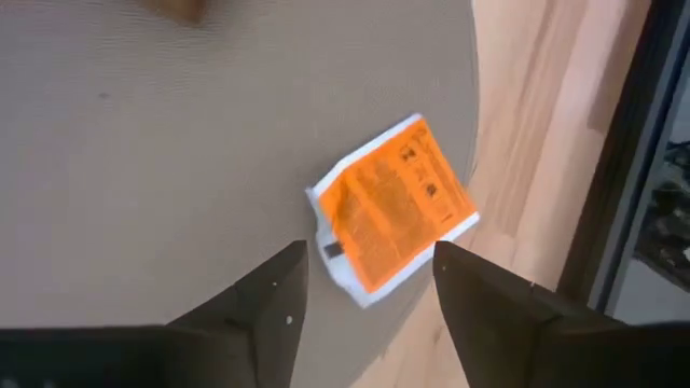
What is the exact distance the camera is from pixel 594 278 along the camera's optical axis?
18.9 centimetres

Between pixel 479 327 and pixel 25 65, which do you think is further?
pixel 25 65

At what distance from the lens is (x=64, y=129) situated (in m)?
0.139

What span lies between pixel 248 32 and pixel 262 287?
4.91 inches

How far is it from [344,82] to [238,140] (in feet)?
0.184

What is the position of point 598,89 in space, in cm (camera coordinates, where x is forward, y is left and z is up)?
(20.2, -15.0, 6.2)

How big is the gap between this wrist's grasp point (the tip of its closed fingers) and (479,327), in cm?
3.8

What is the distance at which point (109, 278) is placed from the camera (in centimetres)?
14.5

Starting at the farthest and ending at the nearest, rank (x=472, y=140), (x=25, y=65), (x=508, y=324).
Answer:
(x=472, y=140)
(x=25, y=65)
(x=508, y=324)

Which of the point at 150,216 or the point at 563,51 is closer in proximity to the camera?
the point at 150,216

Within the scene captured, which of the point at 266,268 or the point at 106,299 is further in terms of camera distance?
the point at 106,299

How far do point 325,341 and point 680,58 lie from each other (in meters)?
0.249

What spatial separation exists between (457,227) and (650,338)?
137 mm

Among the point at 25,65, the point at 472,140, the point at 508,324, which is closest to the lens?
the point at 508,324

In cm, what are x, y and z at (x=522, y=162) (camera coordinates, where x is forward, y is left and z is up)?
(19.1, -9.9, 1.9)

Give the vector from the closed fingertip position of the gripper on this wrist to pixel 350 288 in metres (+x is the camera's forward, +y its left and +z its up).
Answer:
(0.056, 0.006, -0.025)

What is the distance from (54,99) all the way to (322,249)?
0.126 metres

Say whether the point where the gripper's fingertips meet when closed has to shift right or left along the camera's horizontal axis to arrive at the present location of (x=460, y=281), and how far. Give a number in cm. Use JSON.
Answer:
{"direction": "right", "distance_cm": 2.0}

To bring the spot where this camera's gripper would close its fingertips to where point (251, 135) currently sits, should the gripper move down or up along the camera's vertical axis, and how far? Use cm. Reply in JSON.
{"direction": "up", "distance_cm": 4.6}

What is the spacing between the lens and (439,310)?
18.2cm

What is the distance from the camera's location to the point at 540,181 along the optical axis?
0.638ft

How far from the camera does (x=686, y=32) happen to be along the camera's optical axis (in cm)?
19.6

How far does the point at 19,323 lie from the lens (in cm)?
13.8

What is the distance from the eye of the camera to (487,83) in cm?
18.4

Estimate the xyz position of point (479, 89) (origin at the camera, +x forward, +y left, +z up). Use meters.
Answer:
(0.182, -0.072, 0.056)

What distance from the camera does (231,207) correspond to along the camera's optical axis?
15.5cm

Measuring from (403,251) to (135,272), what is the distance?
11.9 cm
